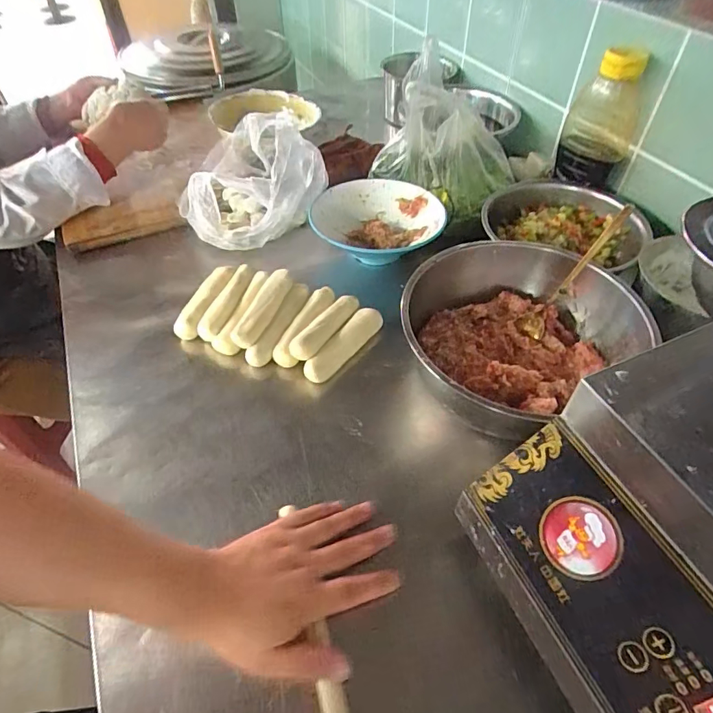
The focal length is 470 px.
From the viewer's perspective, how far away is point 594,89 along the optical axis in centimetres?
68.1

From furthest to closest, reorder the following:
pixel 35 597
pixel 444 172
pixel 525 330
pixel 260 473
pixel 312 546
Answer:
pixel 444 172, pixel 525 330, pixel 260 473, pixel 312 546, pixel 35 597

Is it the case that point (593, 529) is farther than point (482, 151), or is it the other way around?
point (482, 151)

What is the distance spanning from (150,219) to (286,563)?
0.599 metres

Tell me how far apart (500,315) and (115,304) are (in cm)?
54.0

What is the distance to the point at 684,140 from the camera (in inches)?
27.69

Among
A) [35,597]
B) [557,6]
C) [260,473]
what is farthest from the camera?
[557,6]

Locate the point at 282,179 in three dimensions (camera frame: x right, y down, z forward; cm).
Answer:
(-11.1, -26.6, 69.9)

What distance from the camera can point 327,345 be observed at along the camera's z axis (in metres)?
0.570

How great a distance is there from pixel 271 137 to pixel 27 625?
4.401ft

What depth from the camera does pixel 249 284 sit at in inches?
25.03

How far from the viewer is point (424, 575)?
19.32 inches

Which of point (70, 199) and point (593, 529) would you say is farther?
point (70, 199)

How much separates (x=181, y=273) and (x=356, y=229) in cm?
28.0

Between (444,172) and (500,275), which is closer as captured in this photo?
(500,275)

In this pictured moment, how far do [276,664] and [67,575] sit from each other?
0.539 ft

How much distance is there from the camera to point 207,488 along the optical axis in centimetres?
47.7

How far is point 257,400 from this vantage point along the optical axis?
0.563 meters

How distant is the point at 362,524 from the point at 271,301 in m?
0.303

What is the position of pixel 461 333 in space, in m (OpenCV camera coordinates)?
(0.126, -0.028, 0.559)

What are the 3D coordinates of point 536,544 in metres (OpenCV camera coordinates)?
(0.132, 0.138, 0.342)

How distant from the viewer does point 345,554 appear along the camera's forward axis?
0.409 meters

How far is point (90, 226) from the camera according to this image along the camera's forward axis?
2.470 feet
